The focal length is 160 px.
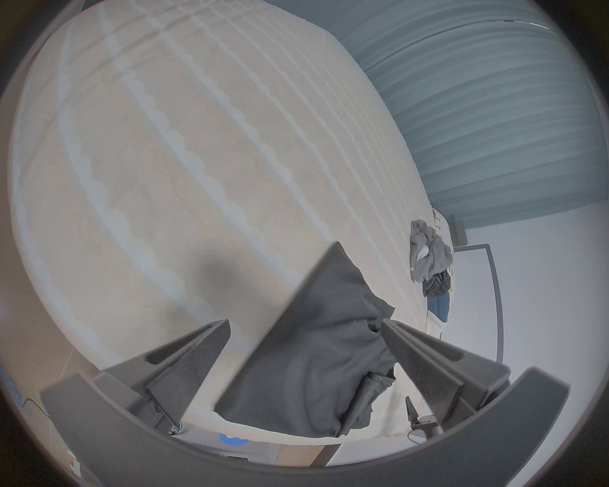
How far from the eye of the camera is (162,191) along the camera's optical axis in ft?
0.323

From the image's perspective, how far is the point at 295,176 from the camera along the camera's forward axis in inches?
7.45

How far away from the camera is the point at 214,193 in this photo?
126 millimetres

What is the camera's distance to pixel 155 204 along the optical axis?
3.71 inches

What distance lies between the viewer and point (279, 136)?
181 millimetres

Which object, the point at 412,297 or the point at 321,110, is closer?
the point at 321,110

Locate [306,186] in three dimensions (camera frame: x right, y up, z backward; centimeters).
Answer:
(0.3, 7.2, -19.9)

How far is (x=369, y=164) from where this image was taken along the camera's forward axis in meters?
0.342

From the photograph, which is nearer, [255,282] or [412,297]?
[255,282]

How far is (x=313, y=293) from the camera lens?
16.8 centimetres

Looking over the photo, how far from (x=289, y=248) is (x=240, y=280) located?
0.195 feet

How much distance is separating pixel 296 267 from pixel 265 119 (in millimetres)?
182

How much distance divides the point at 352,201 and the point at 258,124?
0.182 meters

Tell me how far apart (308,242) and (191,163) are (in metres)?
0.141

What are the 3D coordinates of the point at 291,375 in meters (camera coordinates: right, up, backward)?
(-0.012, -0.130, -0.136)

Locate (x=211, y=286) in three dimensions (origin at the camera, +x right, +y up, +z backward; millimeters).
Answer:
(-72, -33, -116)

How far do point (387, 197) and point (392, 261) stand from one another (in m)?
0.161

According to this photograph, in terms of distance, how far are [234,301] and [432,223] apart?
124.1 centimetres

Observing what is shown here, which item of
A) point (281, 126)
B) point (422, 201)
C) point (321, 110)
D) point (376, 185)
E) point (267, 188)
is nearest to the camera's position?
point (267, 188)

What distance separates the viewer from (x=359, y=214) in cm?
27.2

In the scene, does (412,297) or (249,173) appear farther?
(412,297)

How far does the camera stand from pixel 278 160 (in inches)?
6.92

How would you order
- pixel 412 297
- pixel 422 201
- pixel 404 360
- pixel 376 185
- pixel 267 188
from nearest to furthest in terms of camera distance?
pixel 404 360
pixel 267 188
pixel 376 185
pixel 412 297
pixel 422 201
